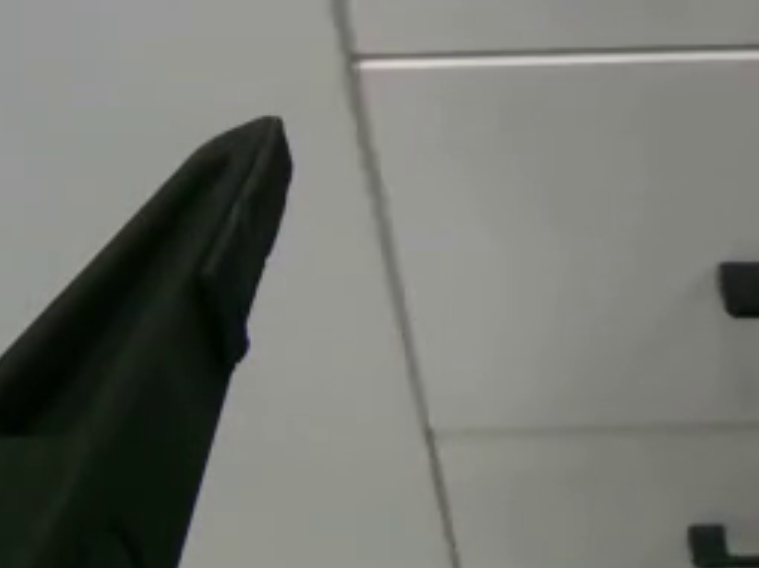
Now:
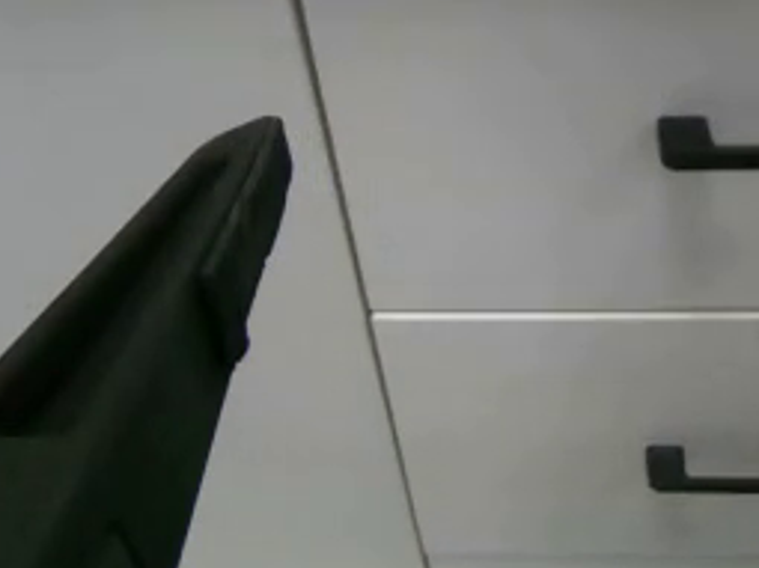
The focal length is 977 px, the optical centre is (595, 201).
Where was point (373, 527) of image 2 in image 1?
[369, 392]
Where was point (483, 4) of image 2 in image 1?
out of view
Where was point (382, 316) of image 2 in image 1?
[378, 55]
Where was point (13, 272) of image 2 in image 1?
out of view
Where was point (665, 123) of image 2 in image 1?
out of view
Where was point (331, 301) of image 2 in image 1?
[309, 31]
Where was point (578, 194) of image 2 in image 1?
out of view
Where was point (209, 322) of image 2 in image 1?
on the gripper
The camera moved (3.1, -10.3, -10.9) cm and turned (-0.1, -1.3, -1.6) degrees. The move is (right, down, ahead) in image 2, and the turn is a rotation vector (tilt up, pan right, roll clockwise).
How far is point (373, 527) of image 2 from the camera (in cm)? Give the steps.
In image 1: (369, 392)
Lens distortion: small
Without the rotation = (369, 392) rotated by (0.1, 1.3, 1.6) degrees = (387, 383)
Parallax in y = 383 - 527 = -144 px
Pixels from centre = 383 - 201 = 182 px
Depth = (focal length * move down - pixels from centre * move ahead) / parallax = (977 * (-10.3) - 182 * (-10.9)) / (-144) = (-10063.1 - (-1983.8)) / (-144) = -8079.3 / (-144) = 56.1 cm
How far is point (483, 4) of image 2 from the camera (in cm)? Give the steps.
In image 1: out of view, so can't triangulate
Depth by eye ≈ 33.4 cm
